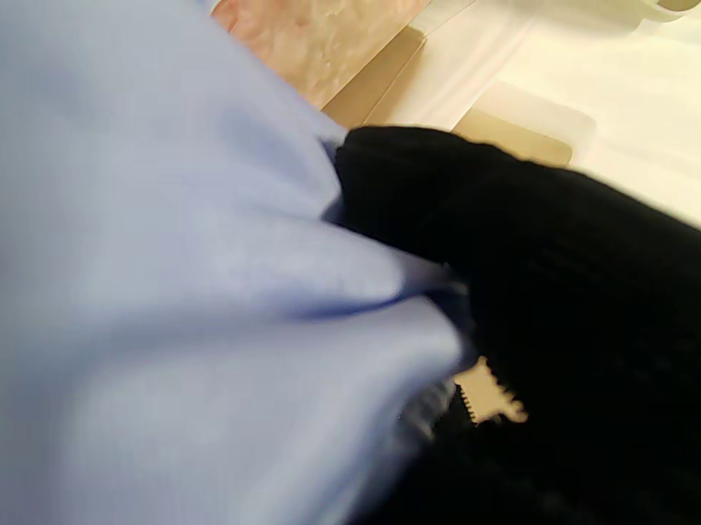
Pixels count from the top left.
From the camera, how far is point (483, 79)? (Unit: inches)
18.1 in
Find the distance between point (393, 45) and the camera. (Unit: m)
0.494 m
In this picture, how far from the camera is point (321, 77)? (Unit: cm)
42.8 cm
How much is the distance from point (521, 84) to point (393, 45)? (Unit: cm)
15.8 cm
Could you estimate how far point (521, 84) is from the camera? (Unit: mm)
451 mm
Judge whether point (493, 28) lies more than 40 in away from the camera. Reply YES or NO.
NO
